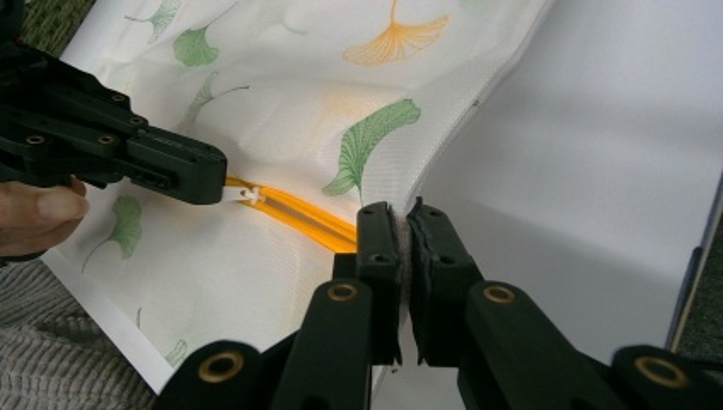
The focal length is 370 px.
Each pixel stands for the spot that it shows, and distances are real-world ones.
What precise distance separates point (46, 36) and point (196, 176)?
39.6 centimetres

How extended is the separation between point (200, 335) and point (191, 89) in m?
0.174

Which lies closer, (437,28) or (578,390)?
(578,390)

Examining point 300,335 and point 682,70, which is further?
point 682,70

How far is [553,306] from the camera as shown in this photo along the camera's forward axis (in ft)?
0.389

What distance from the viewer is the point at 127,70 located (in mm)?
330

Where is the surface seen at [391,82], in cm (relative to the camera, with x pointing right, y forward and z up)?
(1.5, 18.3, 6.0)

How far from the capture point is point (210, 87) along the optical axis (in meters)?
0.253

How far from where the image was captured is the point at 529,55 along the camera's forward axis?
0.152m

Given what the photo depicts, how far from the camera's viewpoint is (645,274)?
11.1cm

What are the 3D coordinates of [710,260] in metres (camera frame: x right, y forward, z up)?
(0.099, 0.105, -0.016)

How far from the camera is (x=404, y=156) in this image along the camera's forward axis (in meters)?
0.124

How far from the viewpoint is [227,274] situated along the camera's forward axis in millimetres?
185

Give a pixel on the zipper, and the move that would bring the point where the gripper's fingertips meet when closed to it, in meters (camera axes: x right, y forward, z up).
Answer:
(309, 216), offset (-0.032, 0.058, 0.001)

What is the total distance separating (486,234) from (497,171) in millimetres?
26

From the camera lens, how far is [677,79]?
12.4 centimetres

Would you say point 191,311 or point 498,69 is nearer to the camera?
point 498,69

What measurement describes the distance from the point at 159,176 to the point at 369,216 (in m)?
0.117
